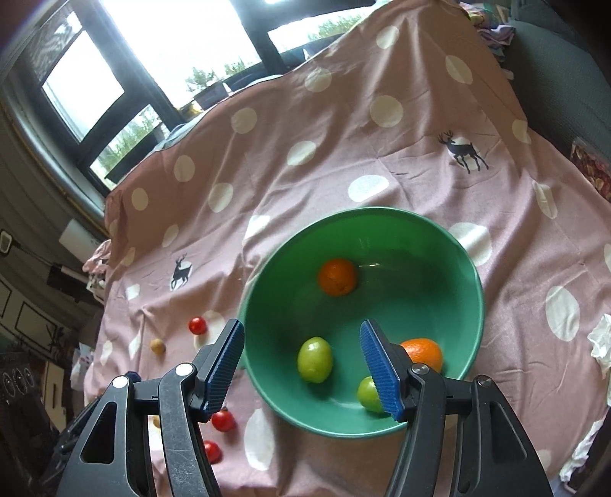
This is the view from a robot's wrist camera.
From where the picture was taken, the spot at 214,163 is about 508mm away.
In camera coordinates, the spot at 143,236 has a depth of 591mm.
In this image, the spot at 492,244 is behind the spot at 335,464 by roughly 63mm.
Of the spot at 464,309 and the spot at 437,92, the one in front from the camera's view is the spot at 464,309.
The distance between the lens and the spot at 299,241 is 249mm.
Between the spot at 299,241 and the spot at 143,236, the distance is 597mm.
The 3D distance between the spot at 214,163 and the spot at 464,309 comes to 566mm.
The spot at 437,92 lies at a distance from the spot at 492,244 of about 305mm.
